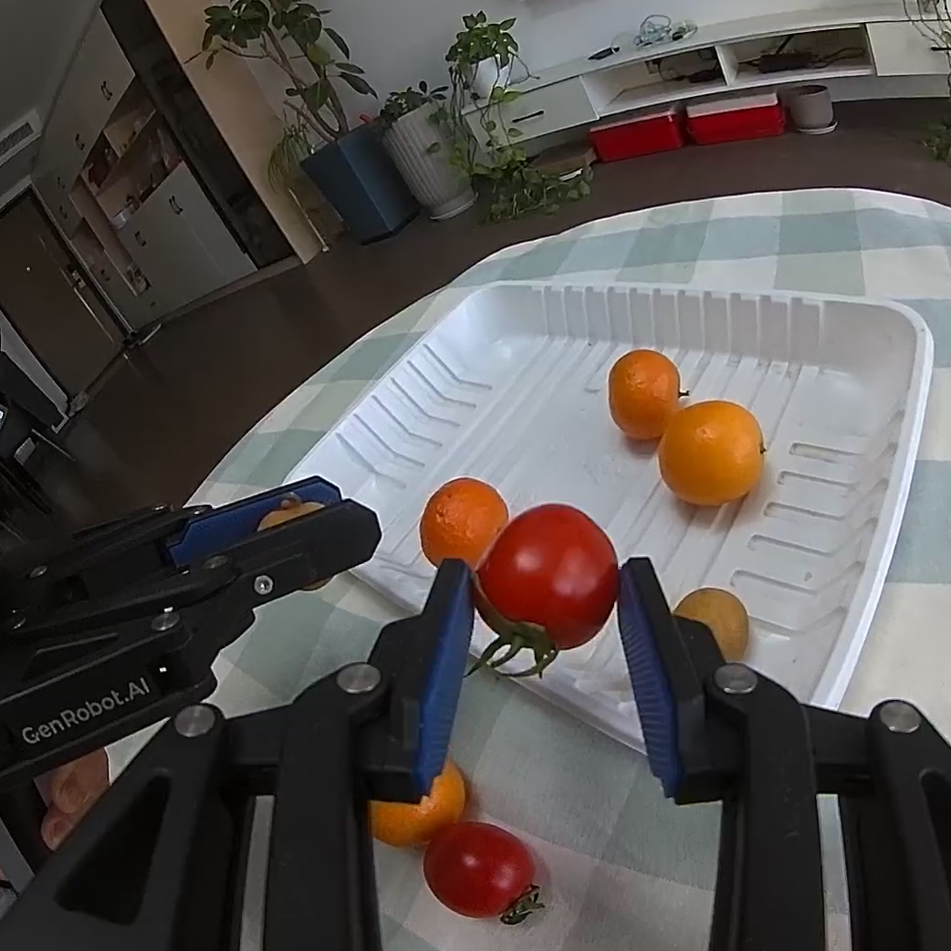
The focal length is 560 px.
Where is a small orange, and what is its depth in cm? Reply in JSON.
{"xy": [711, 452], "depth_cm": 18.8}
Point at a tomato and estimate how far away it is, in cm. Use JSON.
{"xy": [477, 868], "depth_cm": 12.0}
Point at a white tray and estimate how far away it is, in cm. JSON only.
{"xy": [497, 398], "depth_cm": 31.4}
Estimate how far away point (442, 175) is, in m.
2.140
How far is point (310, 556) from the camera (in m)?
0.137
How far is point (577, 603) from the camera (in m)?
0.109
